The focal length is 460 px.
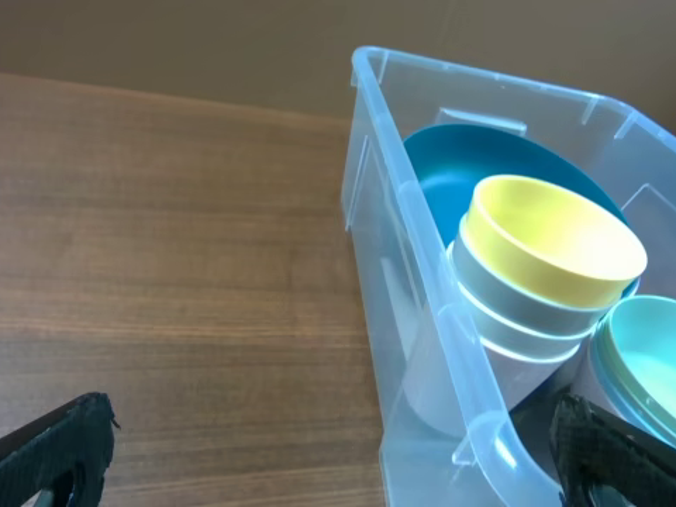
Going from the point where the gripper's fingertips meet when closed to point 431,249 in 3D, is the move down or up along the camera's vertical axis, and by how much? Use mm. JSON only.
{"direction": "up", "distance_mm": 35}

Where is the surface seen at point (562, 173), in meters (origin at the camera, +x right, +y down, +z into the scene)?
(0.199, -0.071, 0.405)

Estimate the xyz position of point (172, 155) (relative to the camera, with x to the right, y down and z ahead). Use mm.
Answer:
(-164, -97, 452)

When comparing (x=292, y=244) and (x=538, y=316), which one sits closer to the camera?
(x=538, y=316)

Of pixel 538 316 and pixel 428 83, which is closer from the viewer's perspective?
pixel 538 316

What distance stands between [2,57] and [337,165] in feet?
1.285

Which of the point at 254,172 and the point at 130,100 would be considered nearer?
the point at 254,172

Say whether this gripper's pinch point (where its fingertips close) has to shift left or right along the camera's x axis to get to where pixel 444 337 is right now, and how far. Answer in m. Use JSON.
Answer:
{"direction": "right", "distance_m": 0.039}

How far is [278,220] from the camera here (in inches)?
15.93

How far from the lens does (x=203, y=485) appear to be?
8.74 inches

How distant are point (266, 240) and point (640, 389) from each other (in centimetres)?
27.2

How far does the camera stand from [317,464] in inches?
9.56

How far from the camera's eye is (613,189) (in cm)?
43.1

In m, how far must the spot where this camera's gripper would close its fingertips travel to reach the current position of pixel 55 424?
0.050

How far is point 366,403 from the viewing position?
27.8cm

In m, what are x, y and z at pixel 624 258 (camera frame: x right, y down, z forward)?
(0.125, 0.002, 0.199)

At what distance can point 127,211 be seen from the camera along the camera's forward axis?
0.372 meters

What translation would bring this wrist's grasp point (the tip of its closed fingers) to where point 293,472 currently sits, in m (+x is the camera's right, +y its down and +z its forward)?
(-0.022, 0.080, 0.141)

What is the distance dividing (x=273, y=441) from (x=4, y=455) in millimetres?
196

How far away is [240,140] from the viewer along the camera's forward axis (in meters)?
0.506

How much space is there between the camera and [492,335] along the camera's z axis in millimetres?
209

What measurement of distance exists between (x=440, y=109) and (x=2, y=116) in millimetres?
425

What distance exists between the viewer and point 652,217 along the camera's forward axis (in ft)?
1.263

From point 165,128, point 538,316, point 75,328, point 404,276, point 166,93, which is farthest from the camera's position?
point 166,93

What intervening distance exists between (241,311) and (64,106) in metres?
0.345

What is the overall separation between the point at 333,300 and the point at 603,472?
0.268 m

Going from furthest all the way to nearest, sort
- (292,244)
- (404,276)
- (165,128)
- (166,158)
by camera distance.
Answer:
1. (165,128)
2. (166,158)
3. (292,244)
4. (404,276)
